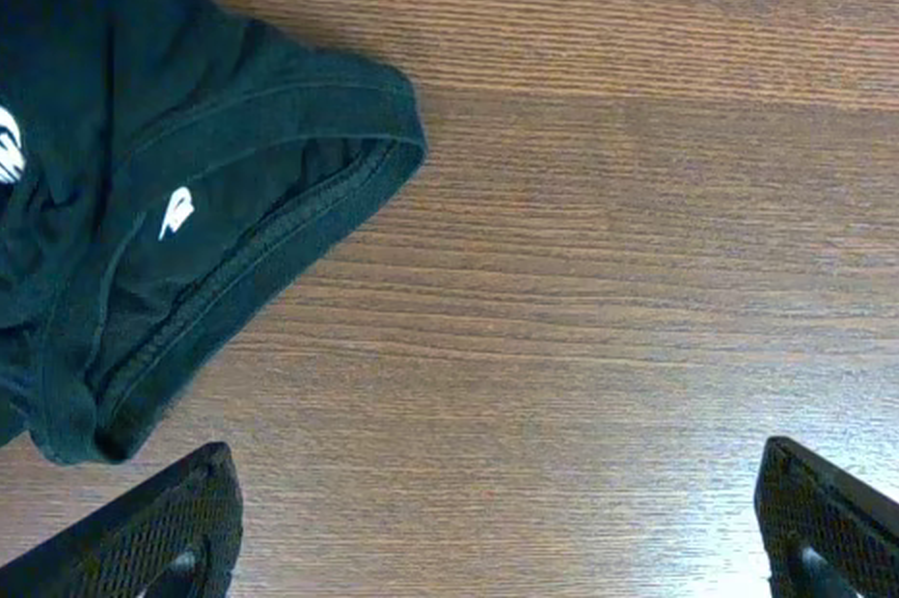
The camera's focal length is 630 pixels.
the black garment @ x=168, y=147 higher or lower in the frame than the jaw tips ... higher
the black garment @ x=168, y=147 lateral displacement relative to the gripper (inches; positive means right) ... -4.3
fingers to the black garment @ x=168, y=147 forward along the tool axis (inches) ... 5.0
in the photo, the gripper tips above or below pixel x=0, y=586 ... above
